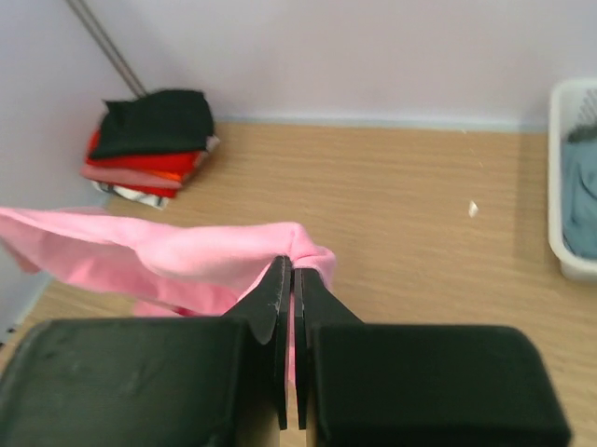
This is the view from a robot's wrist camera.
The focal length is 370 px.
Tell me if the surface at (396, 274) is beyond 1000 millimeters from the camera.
no
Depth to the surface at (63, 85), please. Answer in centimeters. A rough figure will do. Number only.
82
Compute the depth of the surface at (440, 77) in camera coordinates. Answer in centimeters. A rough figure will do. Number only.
67
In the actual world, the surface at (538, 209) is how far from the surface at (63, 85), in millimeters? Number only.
988
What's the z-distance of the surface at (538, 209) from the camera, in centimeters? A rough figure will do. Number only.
58
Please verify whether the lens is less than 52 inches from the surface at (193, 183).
yes
